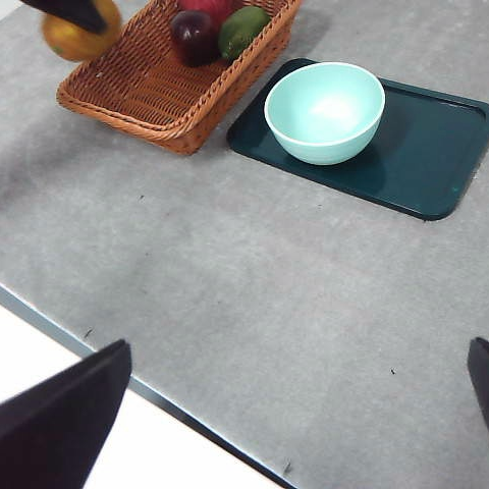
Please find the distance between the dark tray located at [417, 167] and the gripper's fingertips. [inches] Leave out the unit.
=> 14.9
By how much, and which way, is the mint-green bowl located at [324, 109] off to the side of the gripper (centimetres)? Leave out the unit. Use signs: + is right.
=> 2.7
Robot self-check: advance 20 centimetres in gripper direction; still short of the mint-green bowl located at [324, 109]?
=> yes
